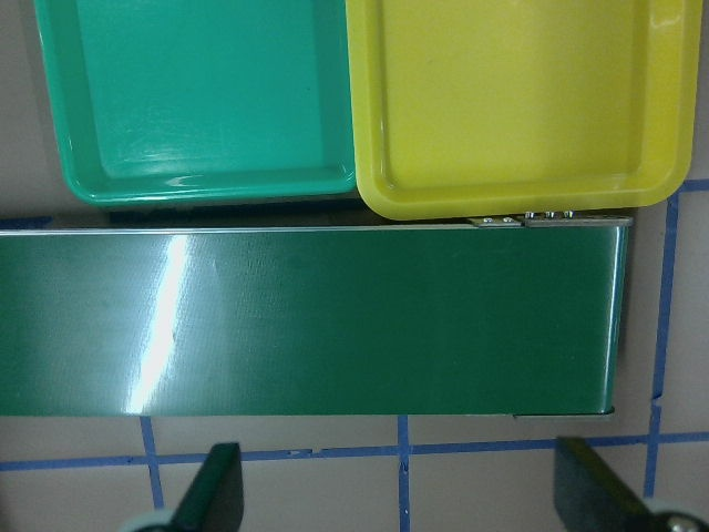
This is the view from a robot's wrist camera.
Question: Please verify whether the lens is less than 0.9 m from the surface at column 678, row 242.
Answer: yes

Question: From this vantage point, how far off is the surface at column 606, row 103 in metres?
Answer: 0.422 m

Question: What's the 3D distance the surface at column 157, row 375 to the surface at column 21, row 435 in metres?
Answer: 0.205 m

Question: What's the depth of the surface at column 119, row 500 in this frame in metres?
Answer: 0.513 m

Question: Say the depth of the surface at column 21, row 435. Give it in metres.
Answer: 0.499 m

Question: So how far is the surface at column 637, row 296 from the surface at column 119, row 500 in metres?
Answer: 0.537 m

